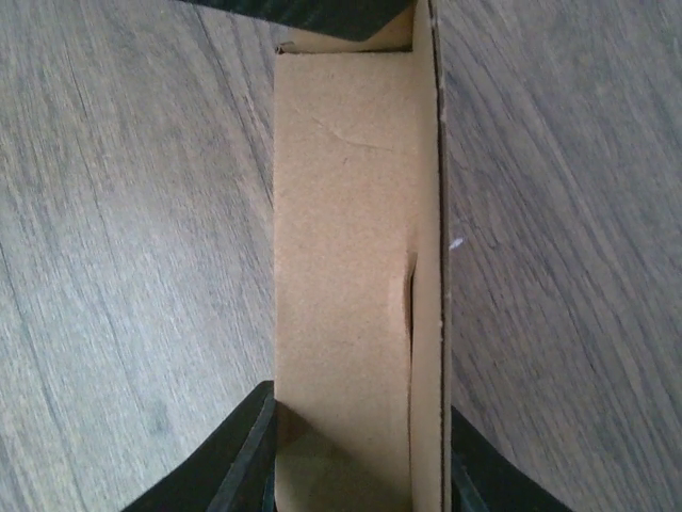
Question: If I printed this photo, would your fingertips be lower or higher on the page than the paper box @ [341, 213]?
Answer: In the photo, the fingertips appear lower than the paper box @ [341, 213].

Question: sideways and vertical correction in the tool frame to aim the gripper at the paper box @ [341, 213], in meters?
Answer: Aligning the claw with the paper box @ [341, 213] in gripper coordinates takes 0.001 meters left and 0.044 meters up.

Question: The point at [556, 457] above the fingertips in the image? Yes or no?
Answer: No.

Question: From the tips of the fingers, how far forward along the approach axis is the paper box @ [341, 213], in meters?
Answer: Moving straight along its axis, the tool tip reaches the level of the paper box @ [341, 213] after 0.006 meters.

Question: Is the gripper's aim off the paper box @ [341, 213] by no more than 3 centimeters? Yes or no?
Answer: No

